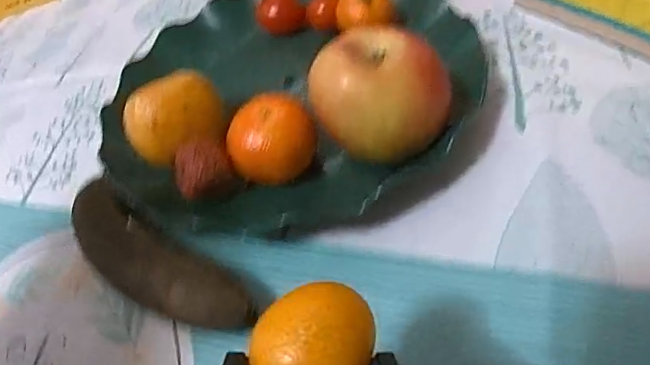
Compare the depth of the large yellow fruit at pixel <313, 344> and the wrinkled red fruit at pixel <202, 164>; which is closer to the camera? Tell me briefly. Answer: The large yellow fruit is closest.
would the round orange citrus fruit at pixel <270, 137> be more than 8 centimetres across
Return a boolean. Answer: false
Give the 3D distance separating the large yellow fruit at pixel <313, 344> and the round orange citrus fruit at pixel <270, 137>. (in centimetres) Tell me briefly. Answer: ~13.4 centimetres
